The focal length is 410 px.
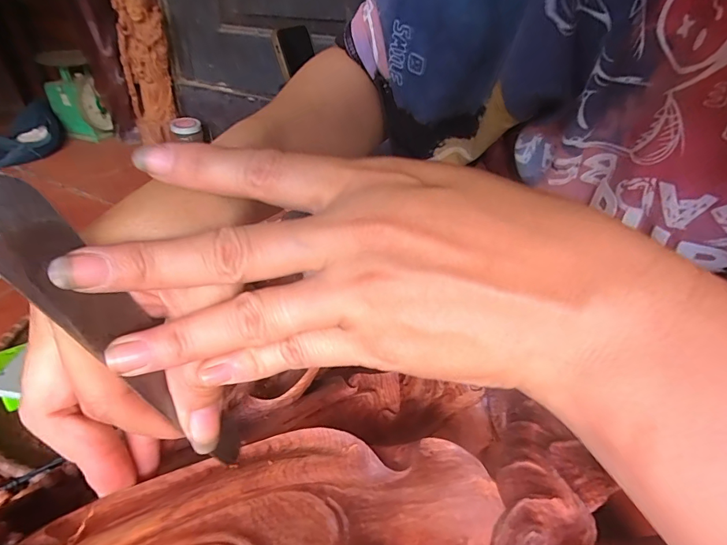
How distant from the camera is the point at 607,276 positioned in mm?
109

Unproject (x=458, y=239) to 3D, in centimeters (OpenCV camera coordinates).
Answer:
(2.6, -0.9, 11.7)

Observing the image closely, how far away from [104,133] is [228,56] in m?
0.419

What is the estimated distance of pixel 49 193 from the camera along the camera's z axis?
79.9cm

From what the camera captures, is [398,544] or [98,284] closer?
[98,284]

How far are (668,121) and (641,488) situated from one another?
17.8cm

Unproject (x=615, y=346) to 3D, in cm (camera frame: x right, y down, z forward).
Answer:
(6.2, 1.8, 10.6)

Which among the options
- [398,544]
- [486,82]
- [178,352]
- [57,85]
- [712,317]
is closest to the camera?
[712,317]

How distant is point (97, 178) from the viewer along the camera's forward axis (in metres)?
0.867

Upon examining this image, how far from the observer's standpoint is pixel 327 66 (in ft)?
0.953

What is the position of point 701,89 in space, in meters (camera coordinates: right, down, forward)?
(0.148, -0.080, 0.193)

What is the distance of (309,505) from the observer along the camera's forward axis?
160 millimetres

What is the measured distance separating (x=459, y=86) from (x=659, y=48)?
0.099 metres

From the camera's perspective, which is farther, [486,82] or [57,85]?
[57,85]

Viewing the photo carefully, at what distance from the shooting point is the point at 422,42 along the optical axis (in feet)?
0.834

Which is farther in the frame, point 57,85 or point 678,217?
point 57,85

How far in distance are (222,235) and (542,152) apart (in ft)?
0.757

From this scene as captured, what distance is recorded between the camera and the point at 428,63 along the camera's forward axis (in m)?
0.258

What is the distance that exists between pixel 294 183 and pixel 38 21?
122.2cm

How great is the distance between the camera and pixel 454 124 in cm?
28.7

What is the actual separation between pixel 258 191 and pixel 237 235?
0.055 feet

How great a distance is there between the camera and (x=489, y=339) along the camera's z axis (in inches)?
4.52

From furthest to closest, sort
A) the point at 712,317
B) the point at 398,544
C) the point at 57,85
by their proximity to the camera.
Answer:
the point at 57,85
the point at 398,544
the point at 712,317
